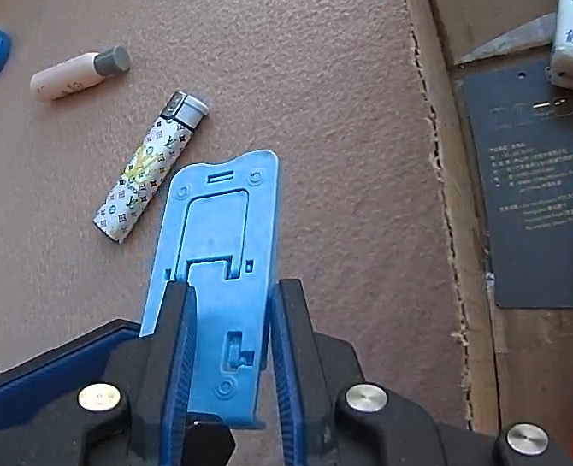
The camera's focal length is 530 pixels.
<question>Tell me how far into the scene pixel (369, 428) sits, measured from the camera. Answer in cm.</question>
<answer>7.8 cm</answer>
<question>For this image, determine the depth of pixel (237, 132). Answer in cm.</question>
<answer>24.8 cm</answer>
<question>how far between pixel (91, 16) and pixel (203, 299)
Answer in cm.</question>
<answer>27.8 cm</answer>
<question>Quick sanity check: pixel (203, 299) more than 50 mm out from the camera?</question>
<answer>yes</answer>
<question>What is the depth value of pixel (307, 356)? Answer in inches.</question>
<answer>3.8 in</answer>
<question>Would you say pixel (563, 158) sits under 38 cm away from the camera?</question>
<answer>yes</answer>
